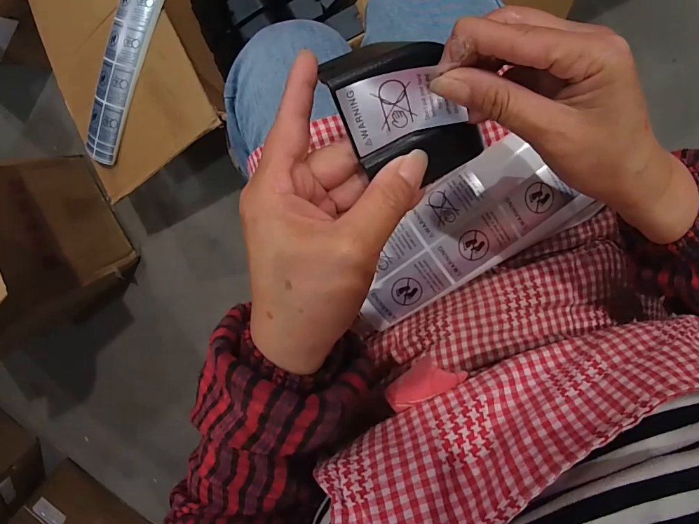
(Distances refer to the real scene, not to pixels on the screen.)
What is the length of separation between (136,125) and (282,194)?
0.49m

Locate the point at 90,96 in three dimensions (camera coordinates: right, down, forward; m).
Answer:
(-0.396, -0.248, 0.535)

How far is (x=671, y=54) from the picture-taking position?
24.42 inches

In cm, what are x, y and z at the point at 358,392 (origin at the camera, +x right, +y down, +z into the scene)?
(0.5, 6.7, 21.4)

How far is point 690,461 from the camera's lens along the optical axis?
130 mm

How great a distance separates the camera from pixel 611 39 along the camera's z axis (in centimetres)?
13.6

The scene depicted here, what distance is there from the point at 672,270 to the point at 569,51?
0.16m

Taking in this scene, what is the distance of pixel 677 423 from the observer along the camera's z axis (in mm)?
158

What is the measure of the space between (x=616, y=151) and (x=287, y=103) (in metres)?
0.15

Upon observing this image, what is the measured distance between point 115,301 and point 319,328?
893 mm

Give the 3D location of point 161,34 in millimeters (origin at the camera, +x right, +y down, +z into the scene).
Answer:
(-260, -311, 492)

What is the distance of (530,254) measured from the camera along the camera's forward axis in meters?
0.33

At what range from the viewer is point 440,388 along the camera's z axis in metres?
0.24

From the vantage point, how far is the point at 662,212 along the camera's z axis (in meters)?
0.17

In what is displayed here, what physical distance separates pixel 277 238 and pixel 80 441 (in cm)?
133.3

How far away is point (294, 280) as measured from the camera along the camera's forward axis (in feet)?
0.60

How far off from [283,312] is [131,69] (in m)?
0.51

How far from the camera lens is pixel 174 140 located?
0.54 metres
